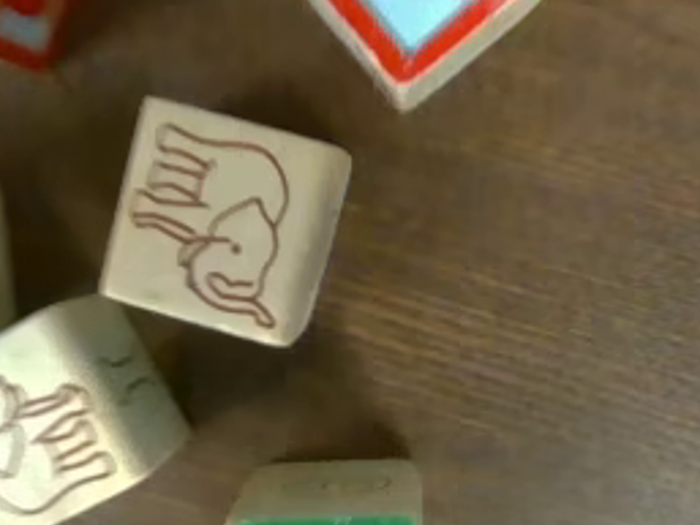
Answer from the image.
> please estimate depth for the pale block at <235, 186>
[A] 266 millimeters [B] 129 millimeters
[B] 129 millimeters
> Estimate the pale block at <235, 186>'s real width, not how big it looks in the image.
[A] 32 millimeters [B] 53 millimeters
[A] 32 millimeters
